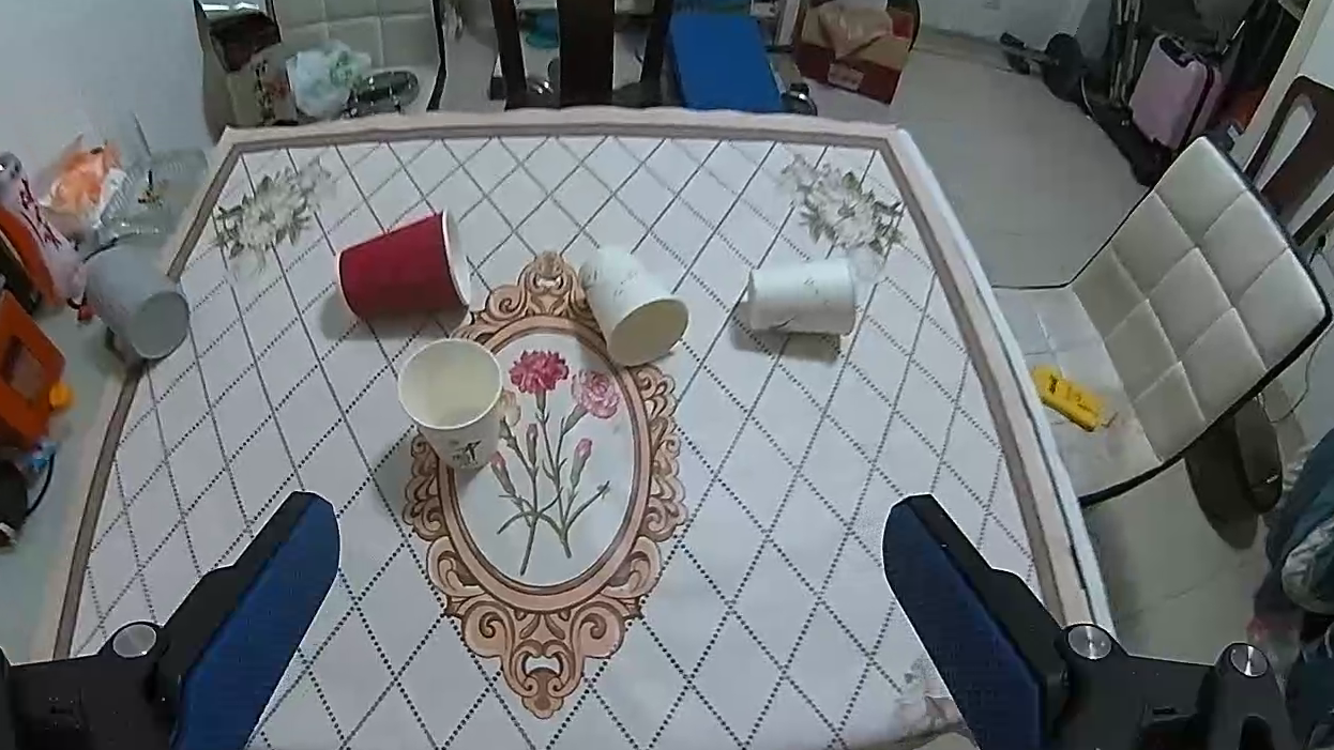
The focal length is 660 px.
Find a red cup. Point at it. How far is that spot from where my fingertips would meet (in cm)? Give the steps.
Where the fingertips would meet: at (614, 492), depth ≈ 12.9 cm
Red cup: at (414, 266), depth ≈ 52.9 cm
Forward = object depth - fingertip depth = 52.9 - 12.9 = 40.0 cm
Right of the fingertips ≈ -16.1 cm
Down from the fingertips ≈ -7.2 cm
Distance = √(forward² + right² + down²) = √(40.0² + (-16.1)² + (-7.2)²) = 43.7 cm
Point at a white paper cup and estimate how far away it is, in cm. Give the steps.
Location: (641, 320)
Edge pixels: (615, 248), (659, 359)
Size in pixels = √((659 - 615)² + (359 - 248)²) = 119 px
True size ≈ 10.0 cm
Distance = focal length × true size / size in pixels = 660 × 10.0 / 119 = 55.5 cm
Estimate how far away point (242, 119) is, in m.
1.102
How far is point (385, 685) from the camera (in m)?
0.381
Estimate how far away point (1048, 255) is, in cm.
169.3
